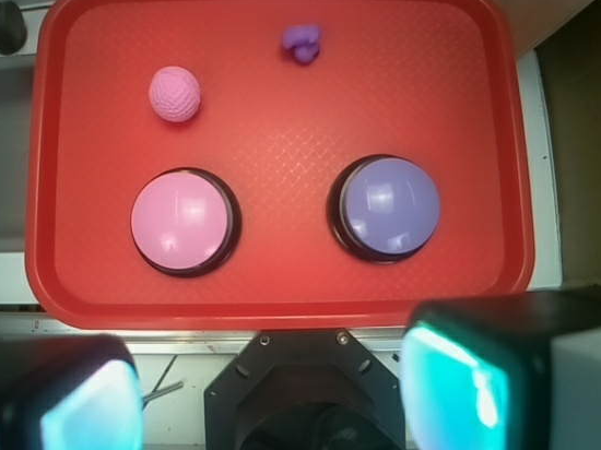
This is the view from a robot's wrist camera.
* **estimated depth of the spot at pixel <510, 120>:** 31 centimeters
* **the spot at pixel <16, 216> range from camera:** 29 centimeters
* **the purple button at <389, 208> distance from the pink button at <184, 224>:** 15 centimeters
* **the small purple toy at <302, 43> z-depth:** 29 centimeters
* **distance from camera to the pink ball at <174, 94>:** 27 centimeters
